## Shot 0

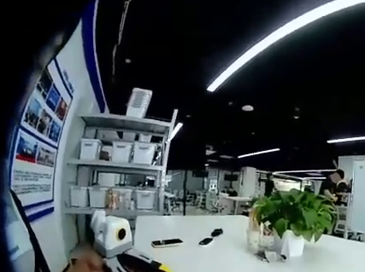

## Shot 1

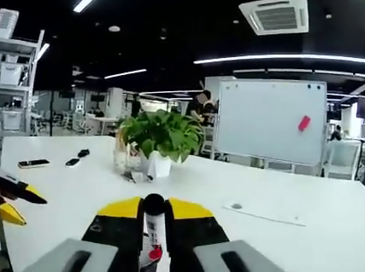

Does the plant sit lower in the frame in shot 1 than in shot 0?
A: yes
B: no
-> B
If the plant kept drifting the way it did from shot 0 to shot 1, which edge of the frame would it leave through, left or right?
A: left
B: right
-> A
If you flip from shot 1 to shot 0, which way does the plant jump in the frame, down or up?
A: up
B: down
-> B
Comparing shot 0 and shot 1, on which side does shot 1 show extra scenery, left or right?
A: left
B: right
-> B
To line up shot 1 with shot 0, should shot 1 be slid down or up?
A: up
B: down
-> B
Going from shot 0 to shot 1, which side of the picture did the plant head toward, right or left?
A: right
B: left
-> B
